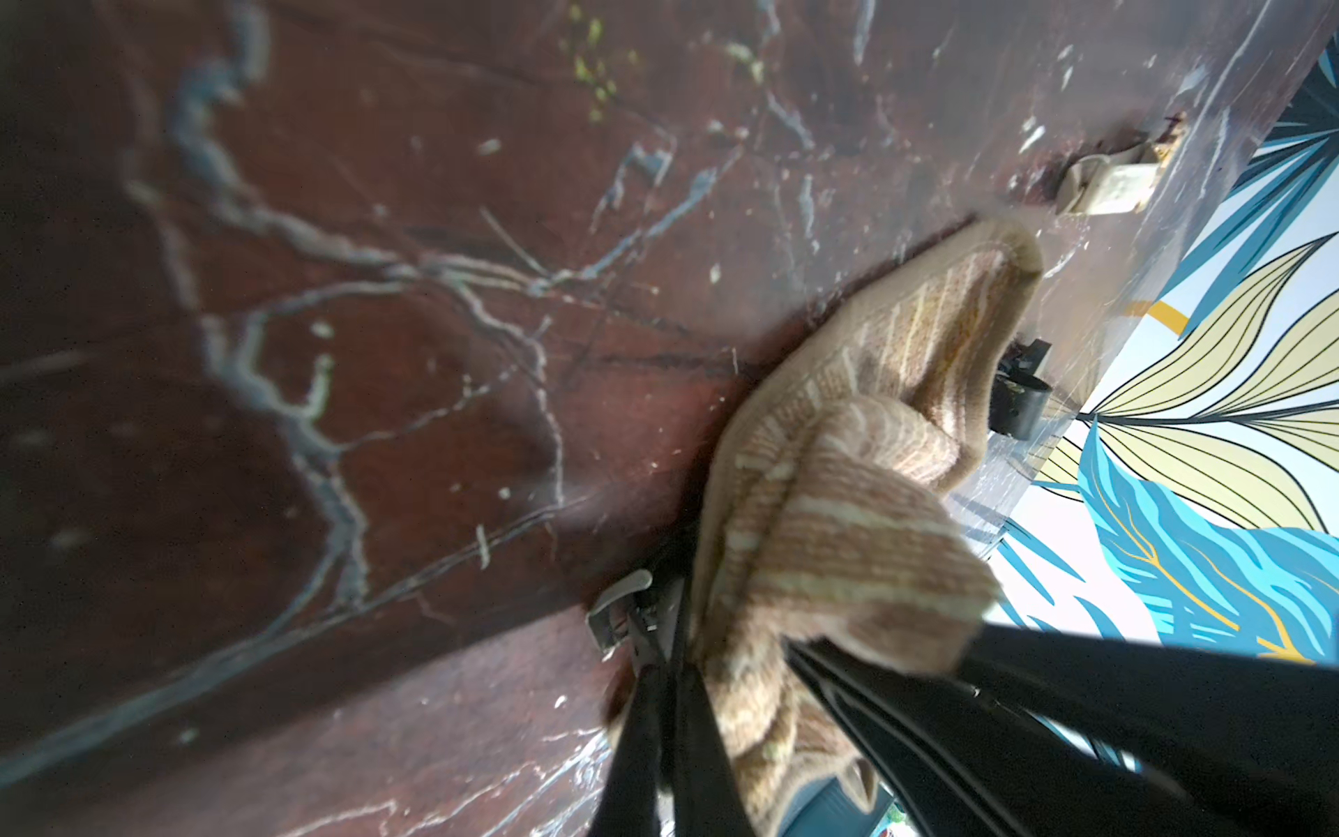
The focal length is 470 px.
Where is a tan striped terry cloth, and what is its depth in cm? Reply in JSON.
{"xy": [834, 553], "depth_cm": 8.3}
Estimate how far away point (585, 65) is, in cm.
5.4
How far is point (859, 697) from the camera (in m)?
0.088
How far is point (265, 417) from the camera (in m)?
0.051
